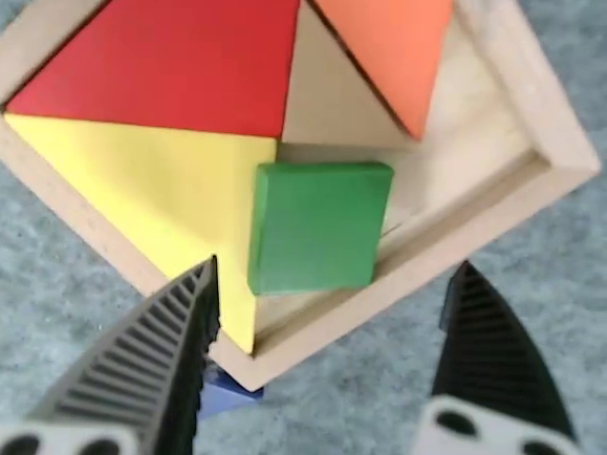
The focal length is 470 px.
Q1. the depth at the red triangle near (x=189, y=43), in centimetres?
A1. 11.4 cm

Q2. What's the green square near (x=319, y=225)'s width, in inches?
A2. 1.4 in

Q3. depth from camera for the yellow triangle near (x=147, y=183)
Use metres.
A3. 0.128 m

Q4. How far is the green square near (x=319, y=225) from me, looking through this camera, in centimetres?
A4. 12.8 cm

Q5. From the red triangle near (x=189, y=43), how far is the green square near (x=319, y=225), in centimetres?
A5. 5.7 cm

